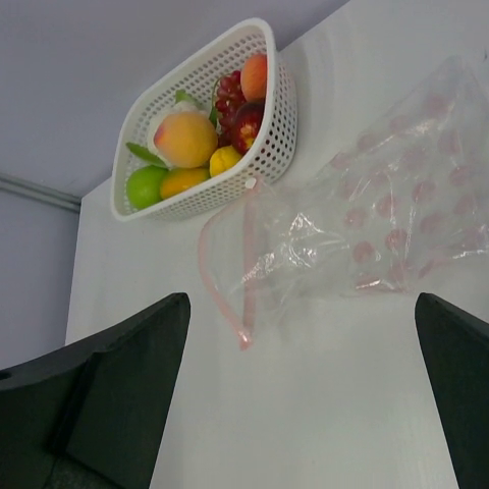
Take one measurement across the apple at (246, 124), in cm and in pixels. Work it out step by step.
Real span ~ 6.4 cm
Opposite edges: (239, 152), (252, 103)
Span in the image = sqrt((252 - 239)**2 + (152 - 103)**2) = 51 px
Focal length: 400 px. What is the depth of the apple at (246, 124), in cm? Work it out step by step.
Depth = focal length * real span / span in the image = 400 * 6.4 / 51 = 50.2 cm
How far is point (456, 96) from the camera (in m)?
0.422
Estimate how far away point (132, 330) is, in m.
0.103
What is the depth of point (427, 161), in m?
0.424
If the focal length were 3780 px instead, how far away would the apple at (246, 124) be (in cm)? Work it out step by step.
Depth = focal length * real span / span in the image = 3780 * 6.4 / 51 = 474.4 cm
